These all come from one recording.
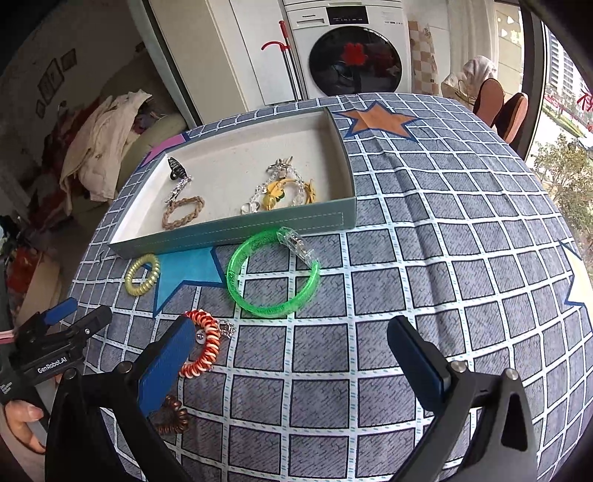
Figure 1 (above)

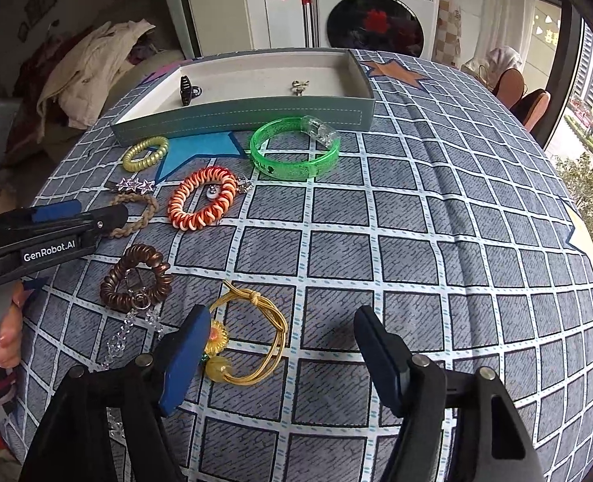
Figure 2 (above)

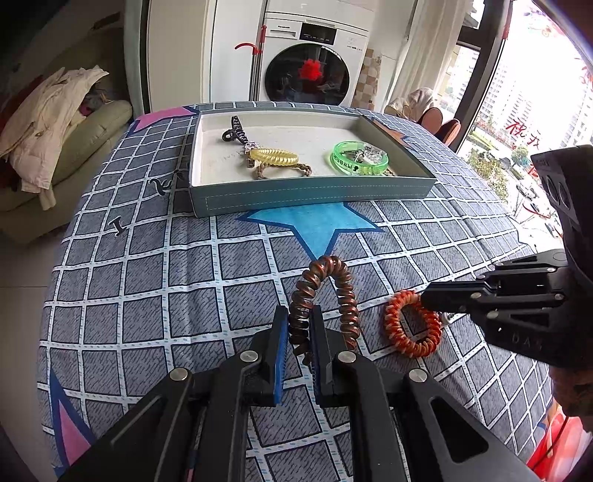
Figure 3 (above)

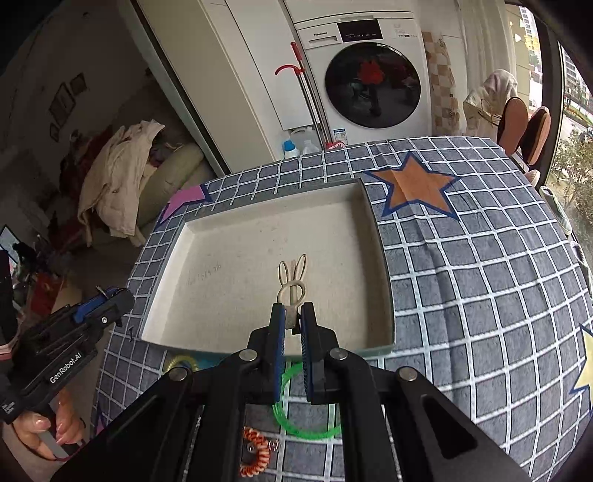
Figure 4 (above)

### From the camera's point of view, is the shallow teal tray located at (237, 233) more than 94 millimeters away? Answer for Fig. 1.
Yes

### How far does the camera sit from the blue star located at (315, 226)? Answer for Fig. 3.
212 millimeters

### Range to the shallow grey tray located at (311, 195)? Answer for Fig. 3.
217 millimeters

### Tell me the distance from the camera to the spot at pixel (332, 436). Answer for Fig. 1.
108 millimeters

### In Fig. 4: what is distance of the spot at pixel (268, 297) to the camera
252 millimeters

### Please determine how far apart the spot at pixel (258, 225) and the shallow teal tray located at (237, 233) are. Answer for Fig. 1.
24 millimeters

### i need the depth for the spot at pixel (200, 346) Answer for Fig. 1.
163 millimeters

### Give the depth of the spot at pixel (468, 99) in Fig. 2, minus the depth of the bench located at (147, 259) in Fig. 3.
138 millimeters

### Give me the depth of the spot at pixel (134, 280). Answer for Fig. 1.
225 millimeters

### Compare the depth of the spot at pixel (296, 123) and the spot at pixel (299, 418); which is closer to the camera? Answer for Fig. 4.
The spot at pixel (299, 418)

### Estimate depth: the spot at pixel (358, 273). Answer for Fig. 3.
187 millimeters

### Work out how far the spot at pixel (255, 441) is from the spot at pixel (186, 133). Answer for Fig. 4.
1349 millimeters

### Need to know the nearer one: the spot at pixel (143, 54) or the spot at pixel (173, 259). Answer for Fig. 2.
The spot at pixel (173, 259)

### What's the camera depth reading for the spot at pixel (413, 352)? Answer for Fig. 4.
169 millimeters

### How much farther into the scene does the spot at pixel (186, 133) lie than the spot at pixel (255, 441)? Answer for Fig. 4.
908 millimeters

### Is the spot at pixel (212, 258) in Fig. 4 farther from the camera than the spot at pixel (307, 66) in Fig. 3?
No

